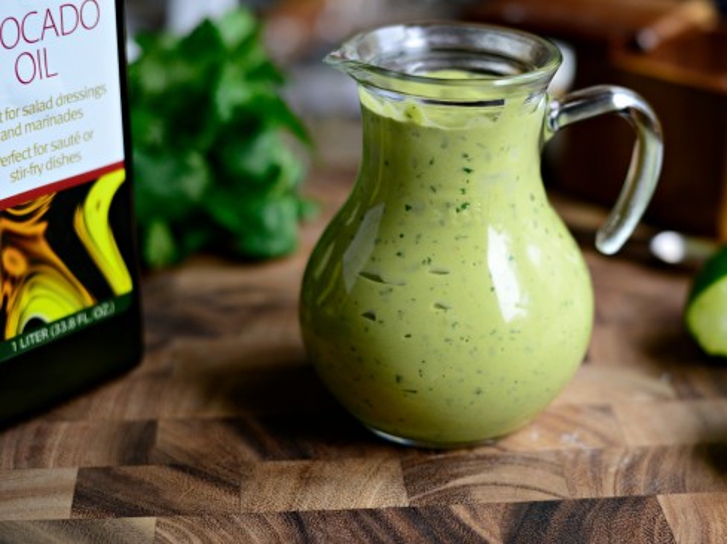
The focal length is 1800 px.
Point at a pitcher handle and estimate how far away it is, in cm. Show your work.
Location: (638, 158)
Edge pixels: (602, 85), (635, 228)
Size in the image = √((635 − 602)² + (228 − 85)²) = 147 px
True size ≈ 4.1 cm
Distance = focal length × true size / size in the image = 1800 × 4.1 / 147 = 50.2 cm
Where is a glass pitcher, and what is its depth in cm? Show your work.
Location: (458, 237)
Edge pixels: (422, 445), (491, 26)
Size in the image = √((491 − 422)² + (445 − 26)²) = 425 px
True size ≈ 11.4 cm
Distance = focal length × true size / size in the image = 1800 × 11.4 / 425 = 48.3 cm
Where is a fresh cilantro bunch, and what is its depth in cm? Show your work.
Location: (214, 146)
Edge pixels: (202, 21), (226, 253)
Size in the image = √((226 − 202)² + (253 − 21)²) = 233 px
True size ≈ 7.7 cm
Distance = focal length × true size / size in the image = 1800 × 7.7 / 233 = 59.5 cm
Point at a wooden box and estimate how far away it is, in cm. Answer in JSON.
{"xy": [698, 104], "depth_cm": 61.2}
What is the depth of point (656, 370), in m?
0.548
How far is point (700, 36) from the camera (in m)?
0.663
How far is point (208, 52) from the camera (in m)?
0.588
